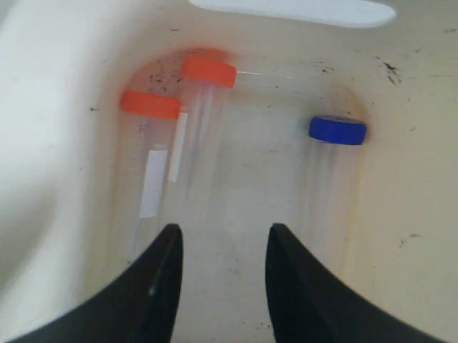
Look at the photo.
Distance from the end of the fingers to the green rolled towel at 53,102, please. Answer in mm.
Not in view
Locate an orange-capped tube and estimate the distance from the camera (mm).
149,103, 214 mm
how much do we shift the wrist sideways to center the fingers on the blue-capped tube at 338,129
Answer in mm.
Right: 70 mm
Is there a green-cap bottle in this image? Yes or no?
No
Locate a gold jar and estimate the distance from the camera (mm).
No gold jar in view
